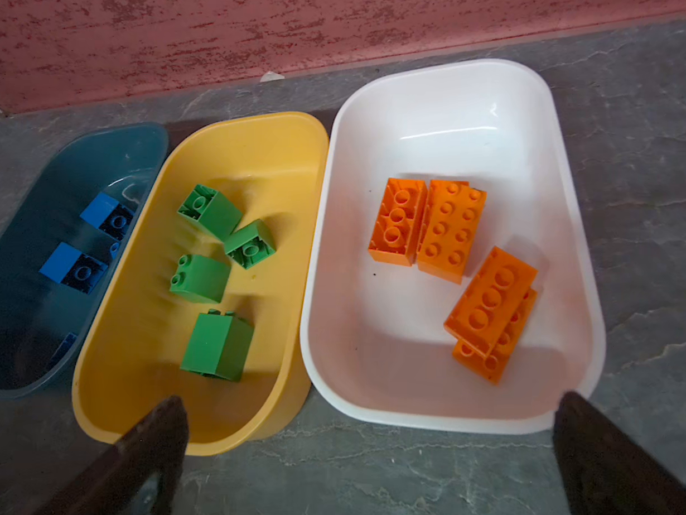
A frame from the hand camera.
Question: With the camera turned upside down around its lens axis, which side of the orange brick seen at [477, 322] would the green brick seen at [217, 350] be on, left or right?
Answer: Right.

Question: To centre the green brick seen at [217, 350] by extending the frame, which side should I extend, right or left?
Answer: Left.

